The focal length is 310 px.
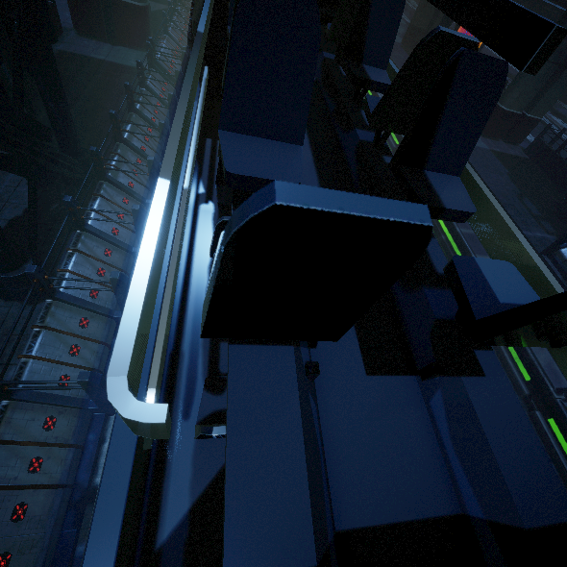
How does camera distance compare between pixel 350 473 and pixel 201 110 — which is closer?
pixel 350 473

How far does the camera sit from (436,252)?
2.15 m

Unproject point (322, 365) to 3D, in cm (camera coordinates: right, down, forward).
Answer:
(21, 43, 161)

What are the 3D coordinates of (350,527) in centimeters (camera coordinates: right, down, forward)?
(27, 97, 122)

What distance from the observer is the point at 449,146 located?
206 centimetres

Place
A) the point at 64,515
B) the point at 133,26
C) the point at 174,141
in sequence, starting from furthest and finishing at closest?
the point at 133,26, the point at 64,515, the point at 174,141

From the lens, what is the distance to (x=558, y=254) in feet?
27.6

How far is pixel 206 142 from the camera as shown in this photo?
219 inches

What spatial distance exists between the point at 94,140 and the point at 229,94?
22.6 ft

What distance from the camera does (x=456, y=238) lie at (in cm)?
939

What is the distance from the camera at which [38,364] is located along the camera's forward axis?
11.3 ft

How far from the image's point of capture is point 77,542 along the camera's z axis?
10.4 ft

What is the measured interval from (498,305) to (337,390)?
0.89 metres

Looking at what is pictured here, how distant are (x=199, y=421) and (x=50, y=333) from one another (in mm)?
2389

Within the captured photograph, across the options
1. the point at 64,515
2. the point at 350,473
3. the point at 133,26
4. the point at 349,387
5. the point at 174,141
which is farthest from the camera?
the point at 133,26

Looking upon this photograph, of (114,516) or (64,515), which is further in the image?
(64,515)

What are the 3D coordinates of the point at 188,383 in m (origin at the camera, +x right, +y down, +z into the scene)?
(-0.93, 0.98, 3.05)

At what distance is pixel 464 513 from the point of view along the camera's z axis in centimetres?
134

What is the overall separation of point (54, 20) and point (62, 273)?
9914mm

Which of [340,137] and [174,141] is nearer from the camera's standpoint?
[174,141]

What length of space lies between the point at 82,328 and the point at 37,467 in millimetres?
1525

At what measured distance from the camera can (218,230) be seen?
322 centimetres

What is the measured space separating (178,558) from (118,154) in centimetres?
606
